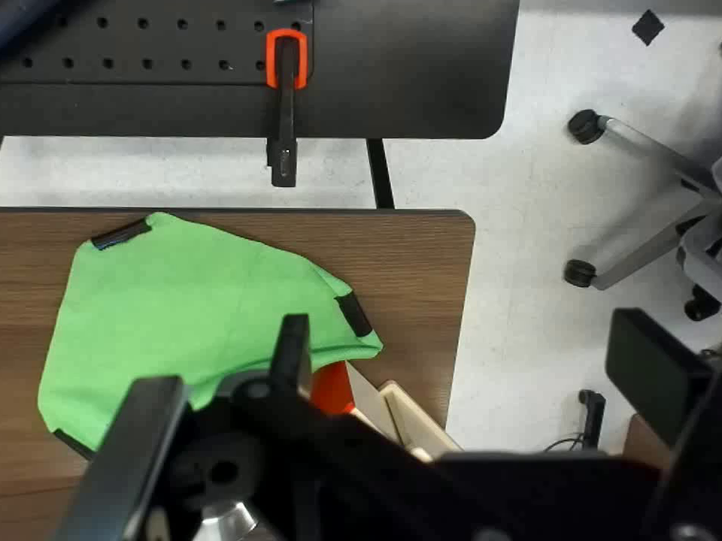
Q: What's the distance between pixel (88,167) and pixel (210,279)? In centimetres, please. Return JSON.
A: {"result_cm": 76.8}
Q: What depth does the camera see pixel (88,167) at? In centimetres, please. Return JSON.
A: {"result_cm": 111.2}
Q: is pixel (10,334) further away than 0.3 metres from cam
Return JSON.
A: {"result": true}
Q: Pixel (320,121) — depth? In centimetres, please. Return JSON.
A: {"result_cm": 42.8}
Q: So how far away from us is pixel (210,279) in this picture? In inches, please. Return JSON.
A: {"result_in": 19.6}
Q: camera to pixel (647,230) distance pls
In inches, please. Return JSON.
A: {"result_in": 53.0}
